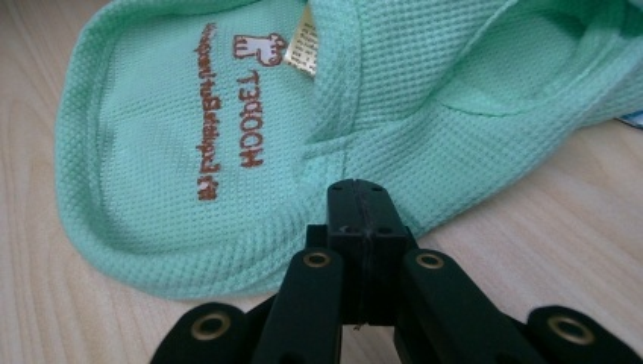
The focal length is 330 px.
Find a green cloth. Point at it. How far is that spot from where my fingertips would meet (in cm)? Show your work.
Where the fingertips would meet: at (347, 201), depth ≈ 11.2 cm
Green cloth: at (457, 87), depth ≈ 10.3 cm
Forward = object depth - fingertip depth = 10.3 - 11.2 = -0.9 cm
Right of the fingertips ≈ 3.4 cm
Down from the fingertips ≈ -3.6 cm
Distance = √(forward² + right² + down²) = √((-0.9)² + 3.4² + (-3.6)²) = 5.0 cm
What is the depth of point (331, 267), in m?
0.066
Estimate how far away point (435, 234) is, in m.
0.091
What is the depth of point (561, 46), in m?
0.107
